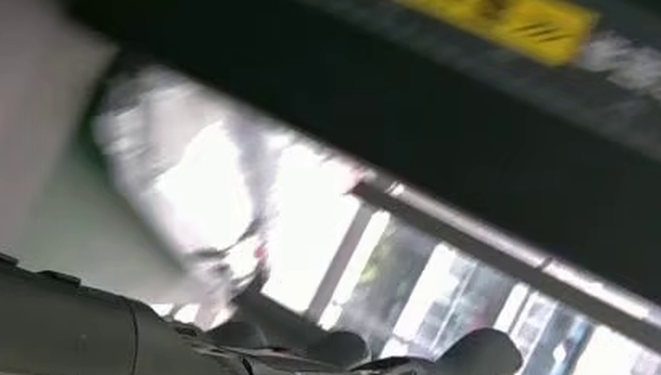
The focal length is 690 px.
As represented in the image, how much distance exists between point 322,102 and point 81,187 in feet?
0.689

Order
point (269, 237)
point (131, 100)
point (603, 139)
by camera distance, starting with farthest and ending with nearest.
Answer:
point (269, 237)
point (131, 100)
point (603, 139)

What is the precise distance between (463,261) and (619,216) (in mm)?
2248

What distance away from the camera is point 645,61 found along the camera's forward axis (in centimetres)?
23.4

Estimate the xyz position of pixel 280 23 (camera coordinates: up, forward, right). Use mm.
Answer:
(66, 277, -20)

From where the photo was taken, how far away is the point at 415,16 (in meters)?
0.260

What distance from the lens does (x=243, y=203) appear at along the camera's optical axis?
50.0 cm

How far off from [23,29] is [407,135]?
0.173 meters

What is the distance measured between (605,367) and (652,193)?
7.506ft

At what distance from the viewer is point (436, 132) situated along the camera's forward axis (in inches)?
10.10

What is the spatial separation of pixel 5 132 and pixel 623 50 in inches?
10.35

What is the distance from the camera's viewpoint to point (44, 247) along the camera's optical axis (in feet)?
1.356

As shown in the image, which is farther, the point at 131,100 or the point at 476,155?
the point at 131,100

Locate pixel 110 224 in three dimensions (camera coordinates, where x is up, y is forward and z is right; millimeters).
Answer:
(-25, 471, -148)

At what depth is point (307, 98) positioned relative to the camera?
0.894 feet

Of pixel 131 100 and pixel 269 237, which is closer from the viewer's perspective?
pixel 131 100

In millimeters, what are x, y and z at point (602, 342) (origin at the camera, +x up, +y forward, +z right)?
(-518, 2304, 914)

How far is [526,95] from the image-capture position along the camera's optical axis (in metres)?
0.246

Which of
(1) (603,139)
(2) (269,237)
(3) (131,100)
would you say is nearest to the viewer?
(1) (603,139)

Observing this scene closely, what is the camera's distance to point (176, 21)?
0.291m

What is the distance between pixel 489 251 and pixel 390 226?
14.37 inches

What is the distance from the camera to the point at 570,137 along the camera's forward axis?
0.241 metres

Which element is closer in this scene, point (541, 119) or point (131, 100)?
point (541, 119)
